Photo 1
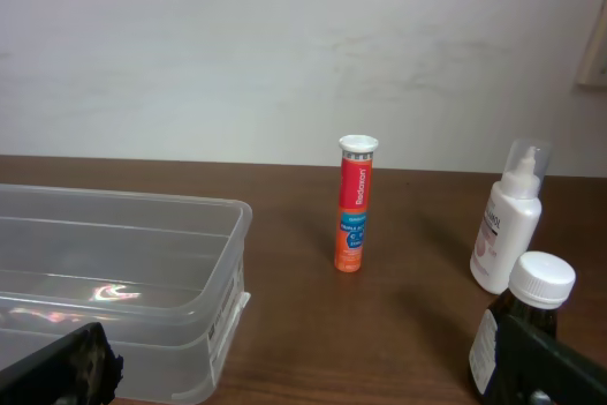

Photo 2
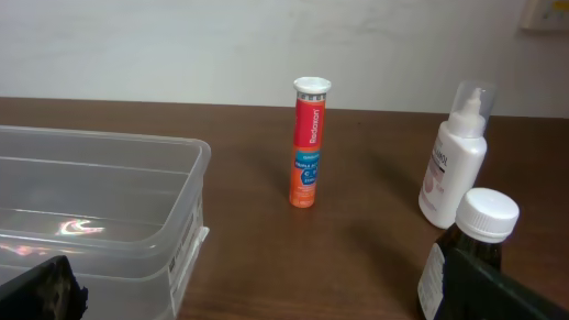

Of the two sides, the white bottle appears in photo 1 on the right.
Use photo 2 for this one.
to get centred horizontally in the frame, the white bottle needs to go left.
